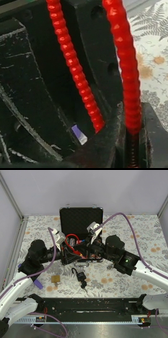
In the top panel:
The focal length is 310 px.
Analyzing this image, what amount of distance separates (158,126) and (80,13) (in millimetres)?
68

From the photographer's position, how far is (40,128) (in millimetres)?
148

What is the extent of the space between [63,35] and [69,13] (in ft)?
0.043

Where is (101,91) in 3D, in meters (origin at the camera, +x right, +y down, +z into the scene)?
(0.010, 0.004, 0.163)

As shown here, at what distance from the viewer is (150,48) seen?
2.030ft

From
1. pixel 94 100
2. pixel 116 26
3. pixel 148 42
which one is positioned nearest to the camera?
pixel 116 26

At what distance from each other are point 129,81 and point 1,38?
6.2 centimetres

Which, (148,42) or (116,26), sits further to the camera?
(148,42)

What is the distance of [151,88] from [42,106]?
439 millimetres

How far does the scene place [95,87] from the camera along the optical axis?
16.2 centimetres

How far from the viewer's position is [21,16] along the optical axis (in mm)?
142

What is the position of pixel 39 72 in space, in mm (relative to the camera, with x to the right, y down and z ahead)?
(-19, -5, 144)

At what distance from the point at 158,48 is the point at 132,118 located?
0.529 meters

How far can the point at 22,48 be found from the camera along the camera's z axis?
0.136 meters

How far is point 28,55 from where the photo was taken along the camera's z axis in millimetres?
138

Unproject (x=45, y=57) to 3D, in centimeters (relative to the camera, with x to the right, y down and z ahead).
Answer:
(-1.8, -1.3, 15.7)

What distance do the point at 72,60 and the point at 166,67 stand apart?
1.517ft

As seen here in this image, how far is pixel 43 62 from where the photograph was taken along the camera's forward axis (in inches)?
6.20

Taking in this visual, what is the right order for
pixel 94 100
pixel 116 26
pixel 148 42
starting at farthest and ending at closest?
pixel 148 42
pixel 94 100
pixel 116 26

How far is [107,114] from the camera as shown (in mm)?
164

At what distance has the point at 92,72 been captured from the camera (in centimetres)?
15.9
